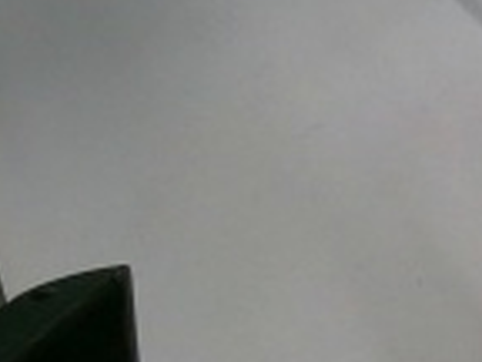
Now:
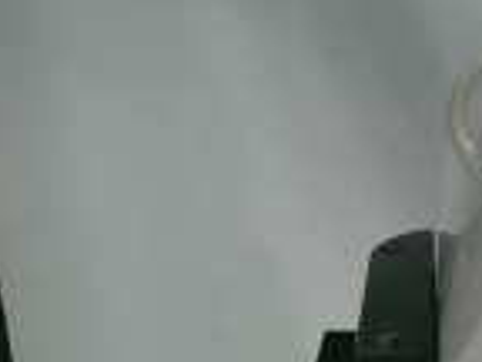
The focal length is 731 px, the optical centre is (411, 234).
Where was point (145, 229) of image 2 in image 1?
[123, 236]
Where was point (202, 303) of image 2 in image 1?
[176, 280]
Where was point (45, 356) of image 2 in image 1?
hidden
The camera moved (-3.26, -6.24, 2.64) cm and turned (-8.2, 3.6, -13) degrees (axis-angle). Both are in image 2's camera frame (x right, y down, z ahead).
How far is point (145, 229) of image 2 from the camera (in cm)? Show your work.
Same point in image 1: (123, 236)
Lens distortion: small
Without the rotation = (123, 236) rotated by (8.2, -3.6, 13) degrees = (83, 57)
Parallax in y = 57 - 229 = -172 px
Pixels from centre = 57 - 234 = -177 px
Depth = (focal length × move down - pixels from centre × move ahead) / parallax = (731 × (-6.24) - (-177) × 2.64) / (-172) = (-4561.44 - (-467.28)) / (-172) = -4094.16 / (-172) = 23.8 cm
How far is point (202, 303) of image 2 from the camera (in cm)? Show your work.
Same point in image 1: (176, 280)
Lens distortion: small
Without the rotation = (176, 280) rotated by (8.2, -3.6, 13) degrees = (130, 115)
Parallax in y = 115 - 303 = -188 px
Pixels from centre = 115 - 234 = -119 px
Depth = (focal length × move down - pixels from centre × move ahead) / parallax = (731 × (-6.24) - (-119) × 2.64) / (-188) = (-4561.44 - (-314.16)) / (-188) = -4247.28 / (-188) = 22.6 cm
